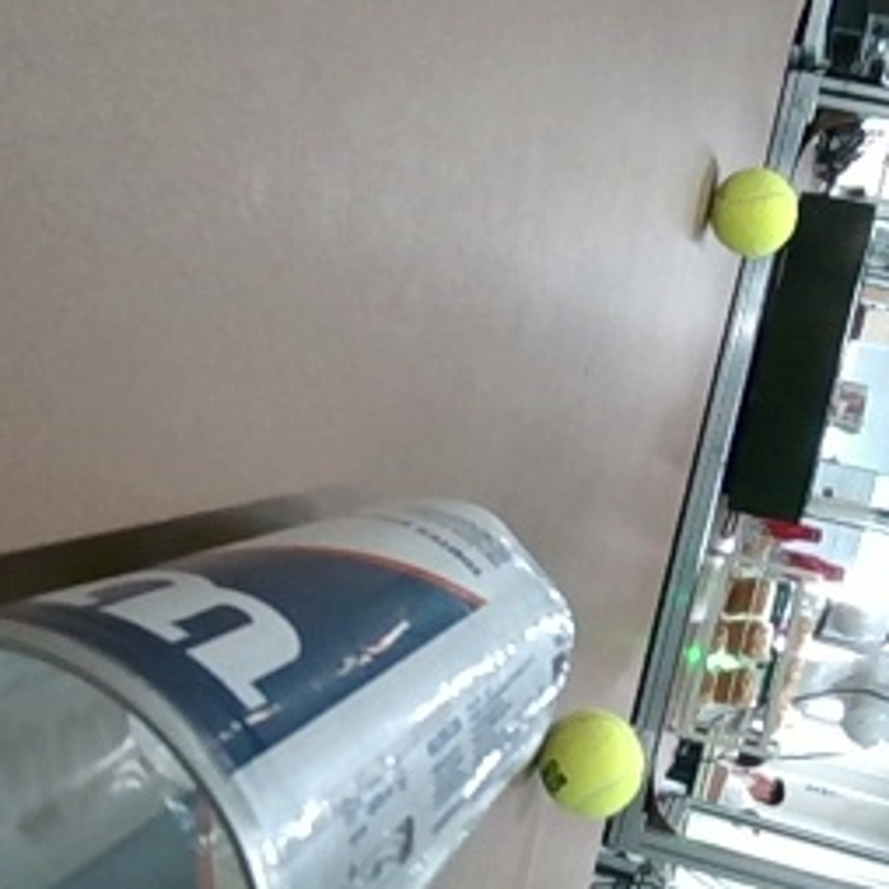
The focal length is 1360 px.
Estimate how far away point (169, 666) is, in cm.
17.4
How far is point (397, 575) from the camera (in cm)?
23.9
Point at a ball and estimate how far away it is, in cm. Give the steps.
Pixel: (593, 750)
Edge pixels: (593, 712), (593, 817)
Apparent size = 817 - 712 = 105 px
True size ≈ 6.7 cm
Distance from the camera = focal length * true size / apparent size = 1360 * 6.7 / 105 = 86.8 cm
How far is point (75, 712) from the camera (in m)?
0.206
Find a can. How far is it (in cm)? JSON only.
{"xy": [71, 764], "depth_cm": 20.5}
